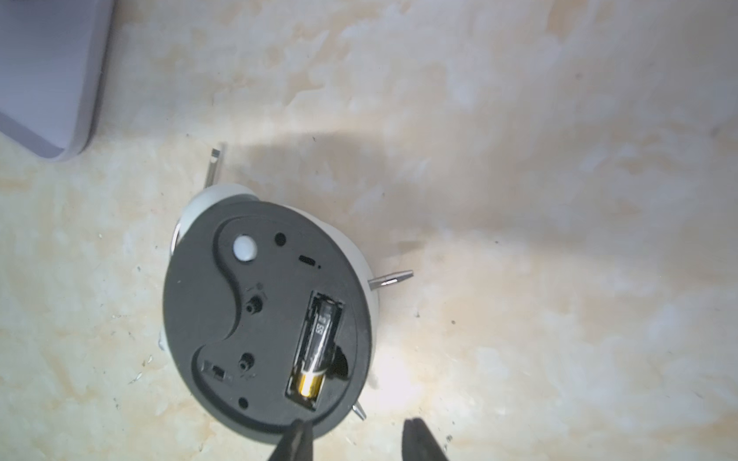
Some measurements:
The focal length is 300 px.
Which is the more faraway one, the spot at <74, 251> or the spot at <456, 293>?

the spot at <74, 251>

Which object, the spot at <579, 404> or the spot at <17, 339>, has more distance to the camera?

the spot at <17, 339>

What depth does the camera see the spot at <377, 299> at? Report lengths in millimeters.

175 mm

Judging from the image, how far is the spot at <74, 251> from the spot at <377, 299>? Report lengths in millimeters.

268 mm

